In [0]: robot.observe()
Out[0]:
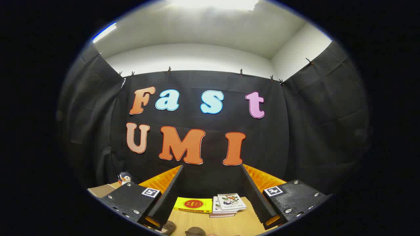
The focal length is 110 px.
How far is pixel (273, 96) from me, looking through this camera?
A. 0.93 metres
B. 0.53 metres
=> A
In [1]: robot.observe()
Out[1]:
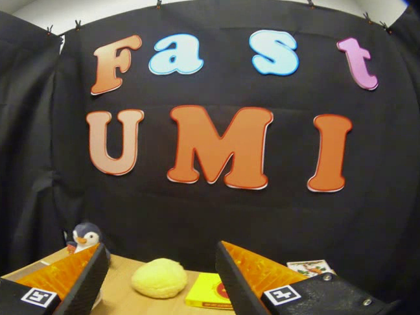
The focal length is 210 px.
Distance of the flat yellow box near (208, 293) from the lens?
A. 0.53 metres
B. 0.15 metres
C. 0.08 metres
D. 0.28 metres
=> A
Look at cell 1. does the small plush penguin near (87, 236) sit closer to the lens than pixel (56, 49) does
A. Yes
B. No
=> A
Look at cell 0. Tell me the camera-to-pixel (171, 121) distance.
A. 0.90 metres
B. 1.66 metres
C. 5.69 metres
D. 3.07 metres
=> A
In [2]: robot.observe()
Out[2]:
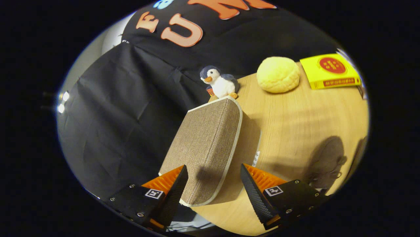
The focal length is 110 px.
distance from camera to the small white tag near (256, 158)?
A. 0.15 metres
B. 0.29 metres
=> B
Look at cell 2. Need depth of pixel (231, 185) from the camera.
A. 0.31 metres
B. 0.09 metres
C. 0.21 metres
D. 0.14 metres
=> C
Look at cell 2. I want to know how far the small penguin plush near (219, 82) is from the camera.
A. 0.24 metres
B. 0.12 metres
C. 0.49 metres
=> C
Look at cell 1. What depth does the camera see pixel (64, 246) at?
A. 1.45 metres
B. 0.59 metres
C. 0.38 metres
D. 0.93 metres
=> D
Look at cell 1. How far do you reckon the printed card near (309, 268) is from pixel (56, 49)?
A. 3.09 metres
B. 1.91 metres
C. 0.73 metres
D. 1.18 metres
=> B
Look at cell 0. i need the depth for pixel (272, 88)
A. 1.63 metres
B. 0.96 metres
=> B
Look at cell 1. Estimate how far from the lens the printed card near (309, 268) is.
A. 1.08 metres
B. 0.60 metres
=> B
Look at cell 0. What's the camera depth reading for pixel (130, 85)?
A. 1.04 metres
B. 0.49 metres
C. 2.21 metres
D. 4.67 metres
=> A
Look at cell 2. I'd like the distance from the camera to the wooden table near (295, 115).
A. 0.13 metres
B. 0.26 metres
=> B
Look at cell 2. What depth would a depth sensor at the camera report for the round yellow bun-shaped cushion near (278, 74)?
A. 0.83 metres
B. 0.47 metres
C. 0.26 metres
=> C
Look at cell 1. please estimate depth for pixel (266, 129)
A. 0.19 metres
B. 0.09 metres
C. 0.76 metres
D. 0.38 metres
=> C
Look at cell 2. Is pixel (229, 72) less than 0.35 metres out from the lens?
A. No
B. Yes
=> A
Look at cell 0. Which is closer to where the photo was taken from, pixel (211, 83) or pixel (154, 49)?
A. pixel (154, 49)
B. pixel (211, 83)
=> B
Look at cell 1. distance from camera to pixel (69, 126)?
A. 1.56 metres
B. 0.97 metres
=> B
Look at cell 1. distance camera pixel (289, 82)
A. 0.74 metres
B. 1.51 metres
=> A
